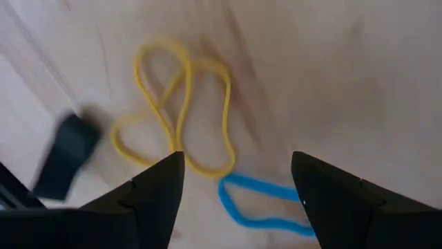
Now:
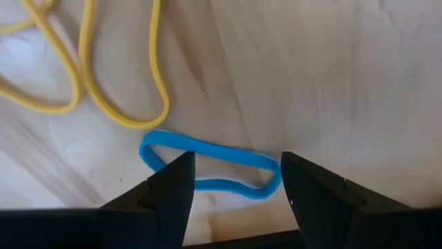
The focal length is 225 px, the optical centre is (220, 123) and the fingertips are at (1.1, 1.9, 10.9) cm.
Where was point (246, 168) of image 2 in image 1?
[296, 205]
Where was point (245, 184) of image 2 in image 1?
[297, 223]
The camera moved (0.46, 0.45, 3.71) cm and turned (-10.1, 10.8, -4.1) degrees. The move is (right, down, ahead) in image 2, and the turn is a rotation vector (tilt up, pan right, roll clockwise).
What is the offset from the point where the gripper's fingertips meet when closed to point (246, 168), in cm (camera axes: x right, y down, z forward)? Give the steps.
Match in image 1: (296, 205)
Lens distortion: small
Corrected for the turn = (296, 205) rotated by (10.1, -10.8, 4.1) degrees = (245, 163)
Disparity in y = 163 − 168 = -5 px, too small to triangulate
Estimated depth ≈ 11.7 cm
Right of the camera = (x − centre x) × depth / focal length = (246 − 220) × 11.7 / 225 = 1.4 cm
Down from the camera = (y − centre y) × depth / focal length = (168 − 123) × 11.7 / 225 = 2.3 cm
Offset = (right, down, depth) − fingertips = (1.4, 2.3, 11.7) − (1.1, 1.9, 10.9) = (0.3, 0.4, 0.8) cm
If I closed now, would that point be between the fingertips? maybe
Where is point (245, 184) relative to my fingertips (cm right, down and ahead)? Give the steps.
Match in image 1: (297, 223)
Lens distortion: small
Corrected for the turn = (297, 223) rotated by (10.1, -10.8, 4.1) degrees = (244, 179)
Disparity in y = 179 − 184 = -5 px, too small to triangulate
Estimated depth ≈ 12.4 cm
Right of the camera = (x − centre x) × depth / focal length = (245 − 220) × 12.4 / 225 = 1.4 cm
Down from the camera = (y − centre y) × depth / focal length = (184 − 123) × 12.4 / 225 = 3.4 cm
Offset = (right, down, depth) − fingertips = (1.4, 3.4, 12.4) − (1.1, 1.9, 10.9) = (0.3, 1.5, 1.5) cm
If I closed now, would that point be between the fingertips? no
